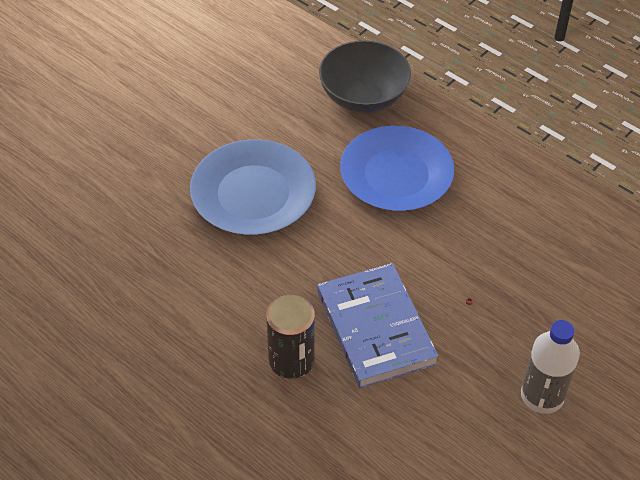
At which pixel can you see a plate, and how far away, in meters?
(252, 186), 1.842 meters

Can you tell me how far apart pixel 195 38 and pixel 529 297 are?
0.791 m

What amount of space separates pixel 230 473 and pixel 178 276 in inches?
13.50

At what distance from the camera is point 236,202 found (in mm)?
1821

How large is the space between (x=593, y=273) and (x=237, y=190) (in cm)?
57.6

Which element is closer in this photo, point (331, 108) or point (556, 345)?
point (556, 345)

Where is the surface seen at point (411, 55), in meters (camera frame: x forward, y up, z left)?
(3.085, 0.501, -0.249)

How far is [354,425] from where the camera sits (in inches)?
62.08

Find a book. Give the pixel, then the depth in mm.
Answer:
(376, 325), 1654 mm

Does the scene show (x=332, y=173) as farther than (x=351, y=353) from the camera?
Yes

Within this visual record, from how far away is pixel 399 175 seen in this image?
1.858 meters

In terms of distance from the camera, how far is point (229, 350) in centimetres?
165.2

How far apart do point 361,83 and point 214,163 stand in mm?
316

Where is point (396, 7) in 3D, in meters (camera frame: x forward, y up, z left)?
(3.208, 0.656, -0.216)

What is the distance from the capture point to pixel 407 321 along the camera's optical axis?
5.441 ft

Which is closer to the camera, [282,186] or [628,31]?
[282,186]

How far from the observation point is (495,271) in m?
1.743

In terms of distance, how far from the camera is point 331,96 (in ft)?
6.262

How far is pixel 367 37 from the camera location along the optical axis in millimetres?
3130
